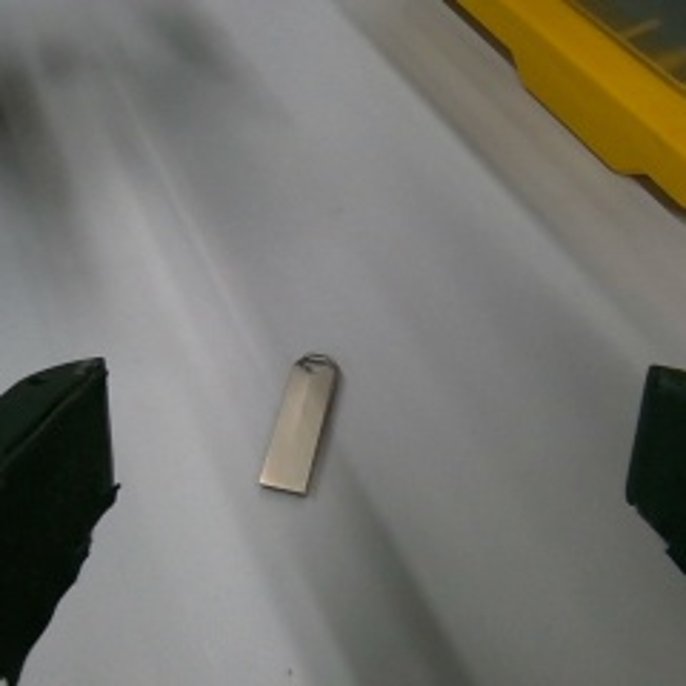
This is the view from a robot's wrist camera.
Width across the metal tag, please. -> roughly 1.3 centimetres
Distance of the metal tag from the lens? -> roughly 16.7 centimetres
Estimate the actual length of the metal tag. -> roughly 3.9 centimetres
